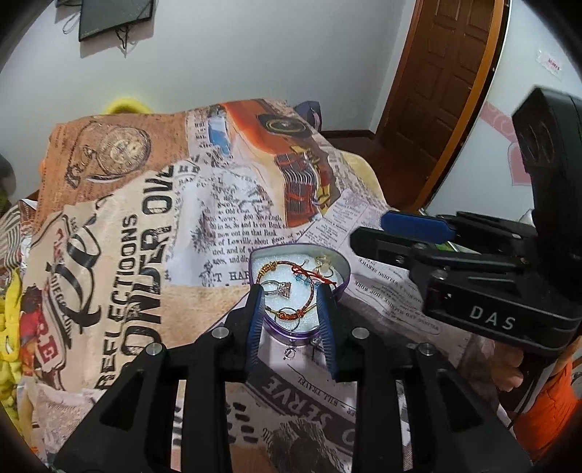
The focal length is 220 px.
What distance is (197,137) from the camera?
0.509 metres

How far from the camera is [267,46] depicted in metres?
0.960

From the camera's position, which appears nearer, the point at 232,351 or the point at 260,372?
the point at 232,351

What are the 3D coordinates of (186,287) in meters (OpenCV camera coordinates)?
(-0.102, 0.051, 0.195)

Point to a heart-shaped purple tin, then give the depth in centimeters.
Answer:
[343, 274], 21.2 centimeters

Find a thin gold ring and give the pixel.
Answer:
[289,316]

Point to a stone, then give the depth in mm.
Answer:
(282, 289), 206 mm

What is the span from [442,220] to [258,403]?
7.73 inches

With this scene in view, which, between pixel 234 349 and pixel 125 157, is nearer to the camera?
pixel 234 349

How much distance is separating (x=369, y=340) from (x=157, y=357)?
7.7 cm

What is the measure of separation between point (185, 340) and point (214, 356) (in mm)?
129

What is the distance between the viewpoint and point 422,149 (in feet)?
5.055

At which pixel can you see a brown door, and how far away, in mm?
(447, 91), 1120 mm

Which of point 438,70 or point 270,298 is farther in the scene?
point 438,70

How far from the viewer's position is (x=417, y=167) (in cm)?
164.4

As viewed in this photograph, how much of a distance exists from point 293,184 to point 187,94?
1107mm

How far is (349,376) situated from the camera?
64mm

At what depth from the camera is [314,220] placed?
297mm

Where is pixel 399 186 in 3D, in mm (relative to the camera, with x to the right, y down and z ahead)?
(815, -362, 1526)

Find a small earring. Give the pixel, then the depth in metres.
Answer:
[289, 353], 0.180 metres

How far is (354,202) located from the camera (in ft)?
1.075

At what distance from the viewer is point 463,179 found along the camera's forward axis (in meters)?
0.872
